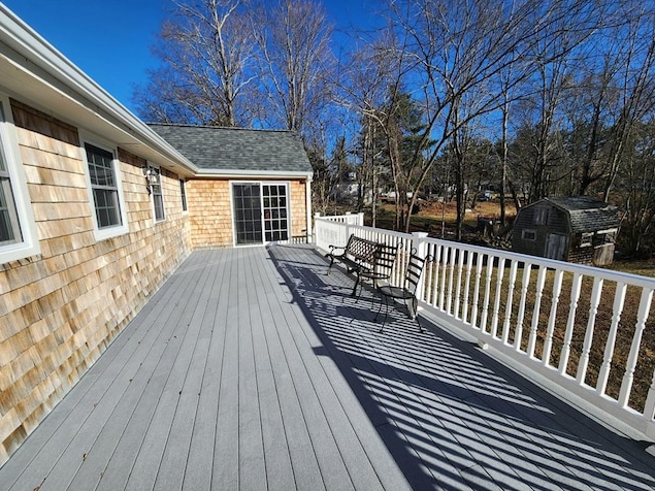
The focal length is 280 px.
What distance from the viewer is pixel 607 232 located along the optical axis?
516 inches

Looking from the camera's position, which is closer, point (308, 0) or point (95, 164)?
point (95, 164)

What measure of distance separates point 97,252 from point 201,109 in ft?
53.0

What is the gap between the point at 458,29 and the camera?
7.23 metres

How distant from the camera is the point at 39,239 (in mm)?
2104

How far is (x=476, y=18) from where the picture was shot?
22.6ft

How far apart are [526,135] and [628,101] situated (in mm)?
3676

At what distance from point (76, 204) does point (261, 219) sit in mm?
6019

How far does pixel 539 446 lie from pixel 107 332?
3.74m

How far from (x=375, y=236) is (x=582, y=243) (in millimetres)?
13367

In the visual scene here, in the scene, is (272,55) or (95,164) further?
(272,55)

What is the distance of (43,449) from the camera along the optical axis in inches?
65.2

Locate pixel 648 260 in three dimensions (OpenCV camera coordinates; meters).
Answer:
(14.77, 0.69, 13.01)

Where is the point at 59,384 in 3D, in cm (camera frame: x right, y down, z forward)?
(-200, 104, 210)

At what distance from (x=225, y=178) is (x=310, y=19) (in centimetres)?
1190

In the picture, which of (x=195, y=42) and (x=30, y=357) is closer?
(x=30, y=357)

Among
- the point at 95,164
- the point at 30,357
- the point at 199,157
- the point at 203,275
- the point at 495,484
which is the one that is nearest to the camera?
the point at 495,484

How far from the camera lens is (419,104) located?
376 inches

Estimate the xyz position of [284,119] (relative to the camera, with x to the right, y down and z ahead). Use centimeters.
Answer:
(-256, -743, 1657)

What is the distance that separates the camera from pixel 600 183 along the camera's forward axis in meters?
15.9

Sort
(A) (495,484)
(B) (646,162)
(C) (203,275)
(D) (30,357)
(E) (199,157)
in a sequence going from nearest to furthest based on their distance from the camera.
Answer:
1. (A) (495,484)
2. (D) (30,357)
3. (C) (203,275)
4. (E) (199,157)
5. (B) (646,162)

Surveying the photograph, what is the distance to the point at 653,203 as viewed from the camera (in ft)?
44.0

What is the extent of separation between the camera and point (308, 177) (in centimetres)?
879
